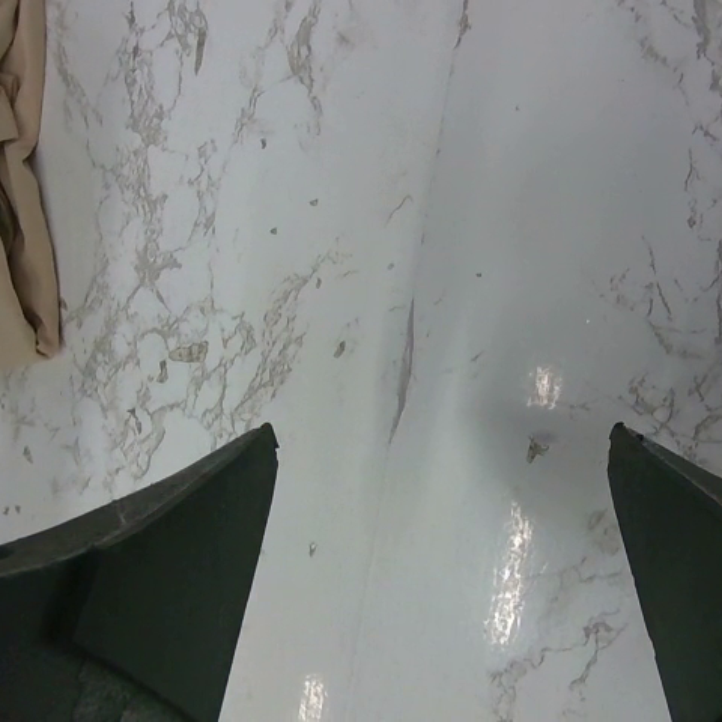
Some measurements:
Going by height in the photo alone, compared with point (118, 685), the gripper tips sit higher.
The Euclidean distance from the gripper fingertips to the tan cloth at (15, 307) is 27.4cm.
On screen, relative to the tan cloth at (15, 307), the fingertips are lower.
